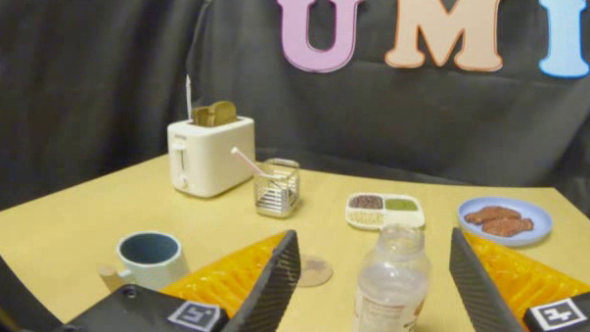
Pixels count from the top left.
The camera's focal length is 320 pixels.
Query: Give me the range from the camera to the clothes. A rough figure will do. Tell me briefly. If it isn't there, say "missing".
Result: missing
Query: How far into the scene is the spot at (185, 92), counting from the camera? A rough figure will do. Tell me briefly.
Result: The spot at (185, 92) appears at a camera distance of 120 centimeters.
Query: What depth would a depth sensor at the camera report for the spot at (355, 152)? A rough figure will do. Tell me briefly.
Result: In this image, the depth of the spot at (355, 152) is roughly 101 centimeters.
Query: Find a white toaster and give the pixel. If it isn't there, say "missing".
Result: (208, 155)
